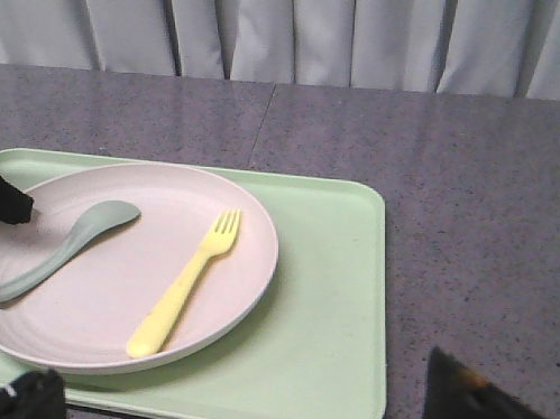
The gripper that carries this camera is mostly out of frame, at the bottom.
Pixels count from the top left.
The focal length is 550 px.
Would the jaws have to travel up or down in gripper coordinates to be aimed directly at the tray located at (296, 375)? down
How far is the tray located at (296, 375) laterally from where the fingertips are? 0.036 m right
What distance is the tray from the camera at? 0.338 m
